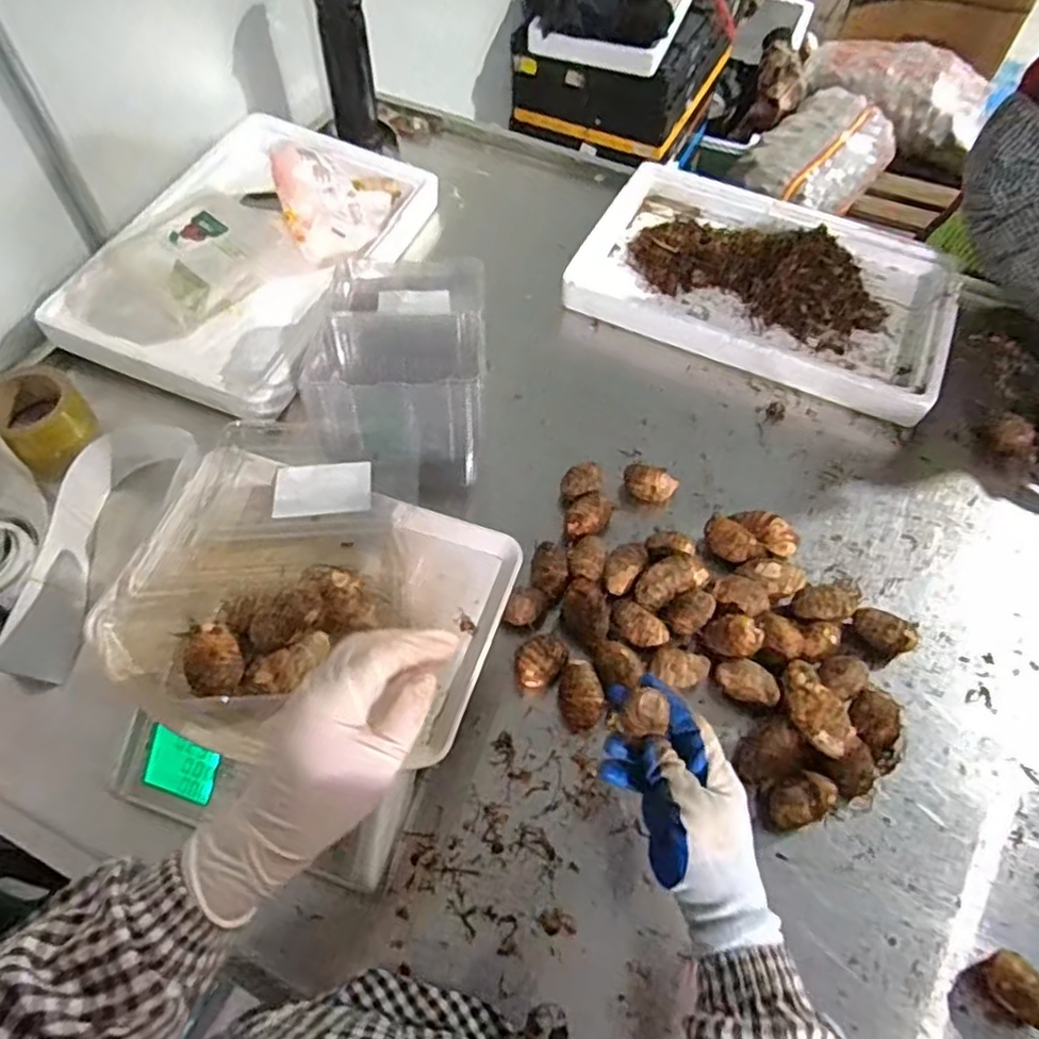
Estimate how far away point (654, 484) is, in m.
0.727
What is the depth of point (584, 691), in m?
0.599
